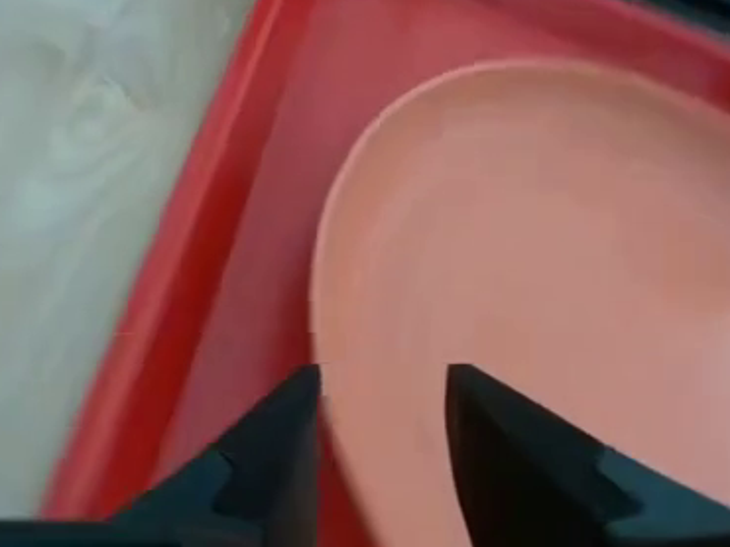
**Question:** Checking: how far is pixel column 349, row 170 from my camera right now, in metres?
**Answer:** 0.200 m

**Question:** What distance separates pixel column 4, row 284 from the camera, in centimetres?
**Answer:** 17.6 cm

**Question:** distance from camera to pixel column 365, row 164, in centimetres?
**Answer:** 20.8 cm

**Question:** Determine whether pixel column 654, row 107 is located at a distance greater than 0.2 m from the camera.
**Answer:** yes

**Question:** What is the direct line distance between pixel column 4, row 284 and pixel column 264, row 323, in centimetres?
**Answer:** 7.6 cm

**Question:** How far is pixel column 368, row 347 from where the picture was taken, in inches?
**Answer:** 7.7 in

